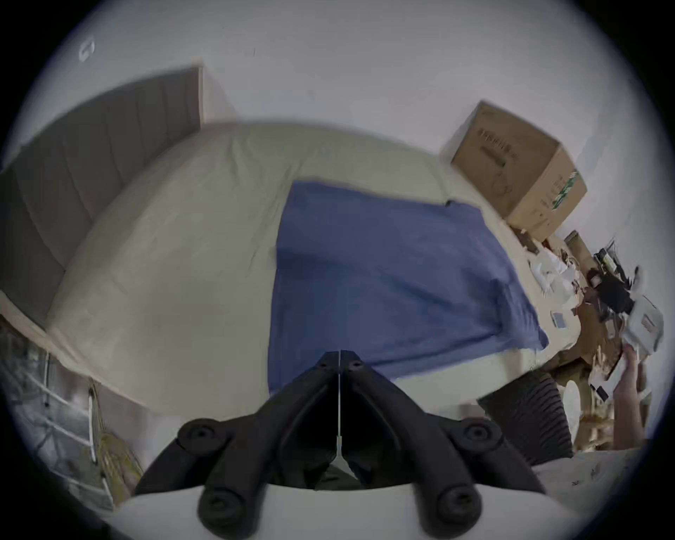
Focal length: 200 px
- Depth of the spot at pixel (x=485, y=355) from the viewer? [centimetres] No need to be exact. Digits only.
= 28
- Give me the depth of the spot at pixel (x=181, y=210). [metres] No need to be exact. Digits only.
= 0.33
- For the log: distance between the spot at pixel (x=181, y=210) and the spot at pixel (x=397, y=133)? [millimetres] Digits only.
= 1090
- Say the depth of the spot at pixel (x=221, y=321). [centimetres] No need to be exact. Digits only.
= 24
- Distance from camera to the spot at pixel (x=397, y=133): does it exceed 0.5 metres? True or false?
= true
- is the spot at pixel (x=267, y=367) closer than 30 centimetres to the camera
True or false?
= true
